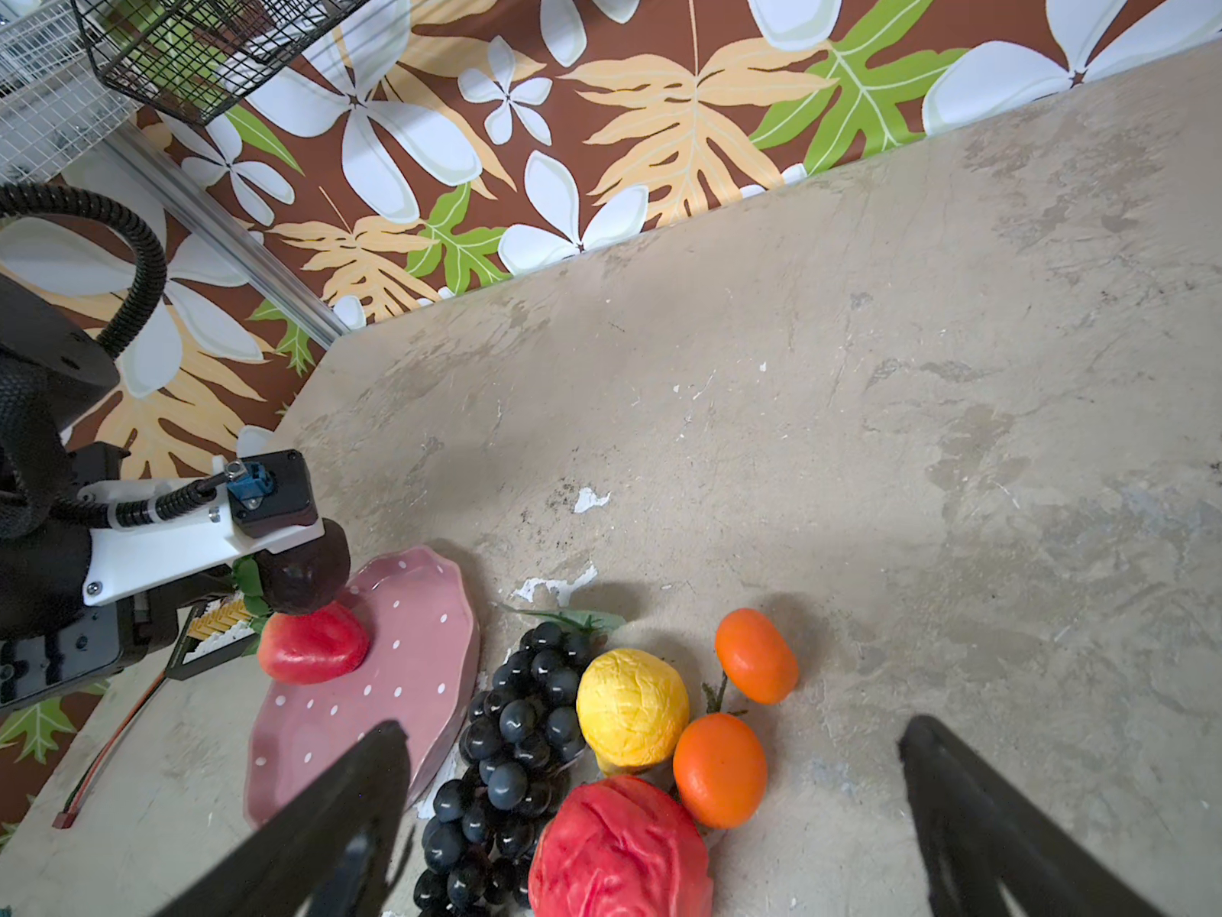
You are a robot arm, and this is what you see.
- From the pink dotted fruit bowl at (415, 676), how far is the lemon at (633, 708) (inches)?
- approx. 8 inches
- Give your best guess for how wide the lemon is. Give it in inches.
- approx. 2 inches
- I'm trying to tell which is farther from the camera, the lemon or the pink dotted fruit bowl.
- the pink dotted fruit bowl
